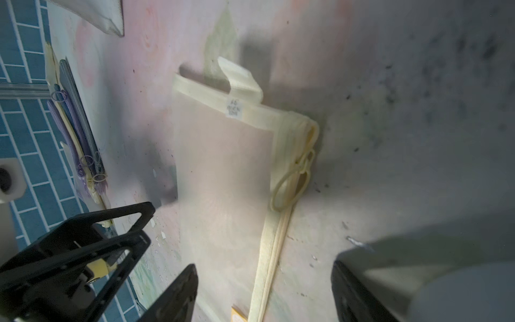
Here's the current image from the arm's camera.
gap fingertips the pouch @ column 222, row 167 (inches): 2.7
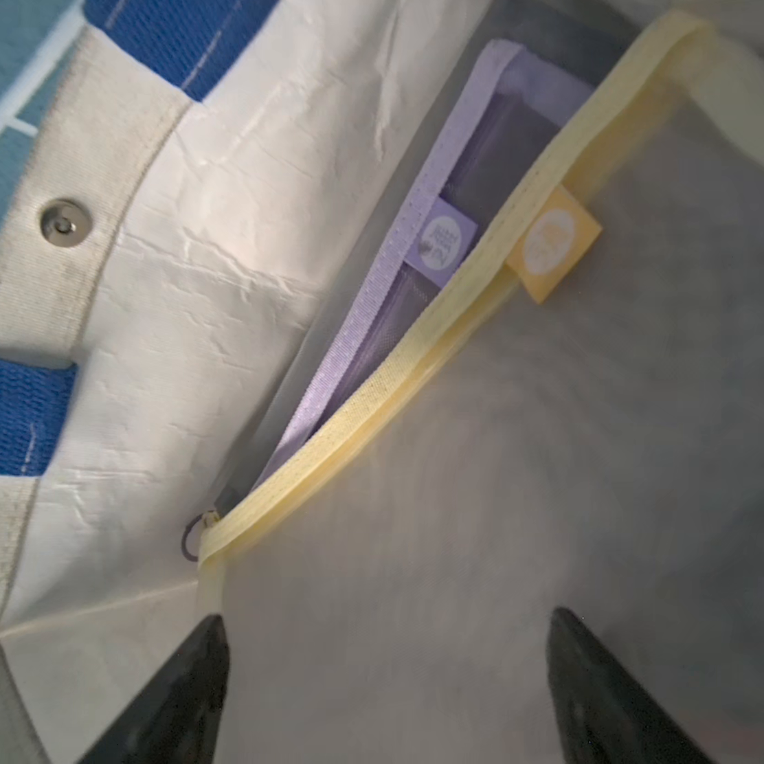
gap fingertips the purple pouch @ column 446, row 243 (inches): 3.8
